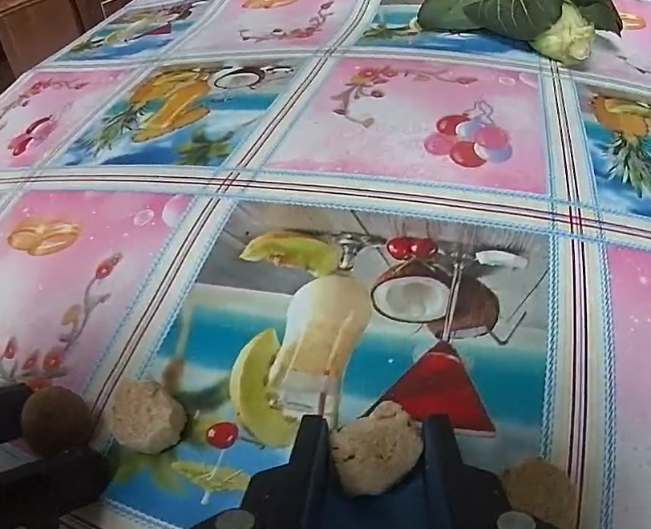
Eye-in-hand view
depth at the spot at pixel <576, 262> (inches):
6.2
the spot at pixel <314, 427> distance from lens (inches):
4.4
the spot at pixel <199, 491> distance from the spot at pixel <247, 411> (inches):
1.1
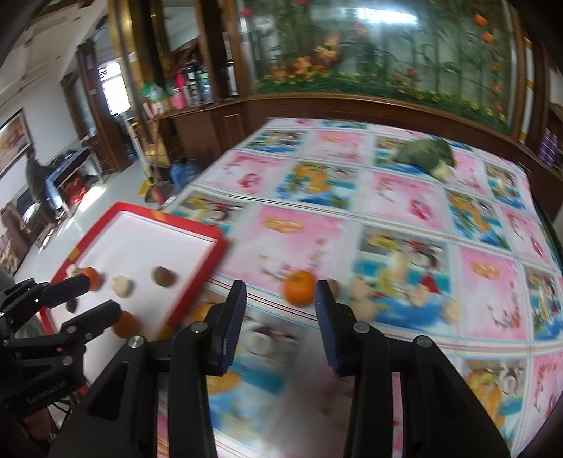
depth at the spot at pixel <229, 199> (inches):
13.6
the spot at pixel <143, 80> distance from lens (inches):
50.6
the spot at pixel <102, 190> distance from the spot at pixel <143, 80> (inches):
80.4
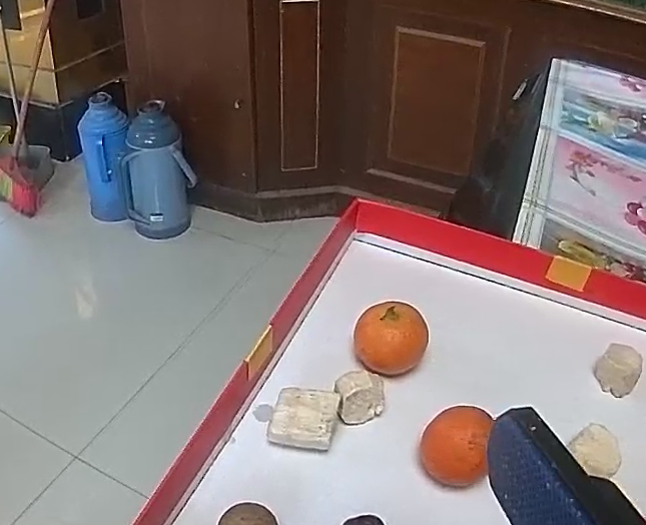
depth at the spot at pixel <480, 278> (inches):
14.2
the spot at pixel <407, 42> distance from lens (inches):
57.2
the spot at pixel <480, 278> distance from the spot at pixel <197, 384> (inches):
40.3
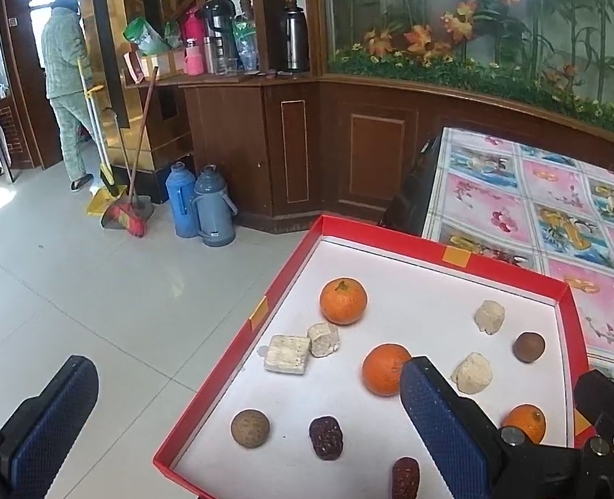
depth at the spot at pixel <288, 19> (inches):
53.1
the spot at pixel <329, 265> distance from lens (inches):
12.8
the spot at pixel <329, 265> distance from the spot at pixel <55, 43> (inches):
92.5
